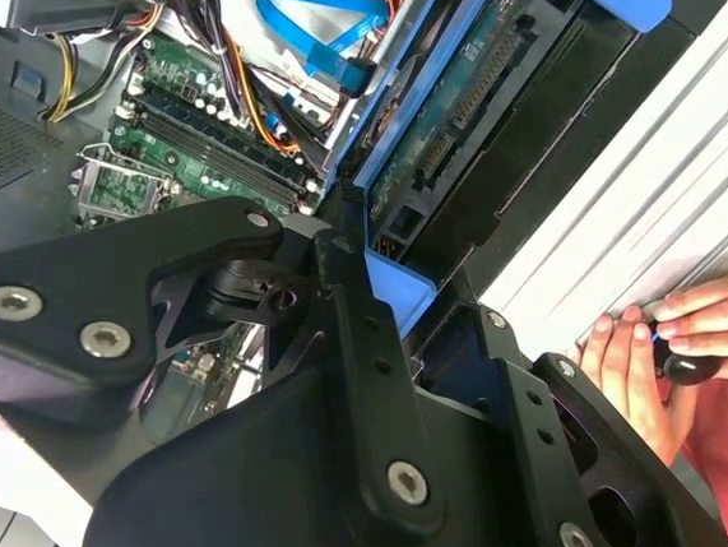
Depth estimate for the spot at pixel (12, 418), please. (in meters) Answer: 0.063 meters
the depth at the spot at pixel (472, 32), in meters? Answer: 0.120 meters
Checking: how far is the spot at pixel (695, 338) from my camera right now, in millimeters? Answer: 411 millimeters
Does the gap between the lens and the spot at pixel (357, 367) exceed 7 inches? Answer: No
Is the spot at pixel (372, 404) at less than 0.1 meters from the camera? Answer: Yes
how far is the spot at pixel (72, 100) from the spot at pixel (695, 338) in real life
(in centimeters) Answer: 52.0 centimeters
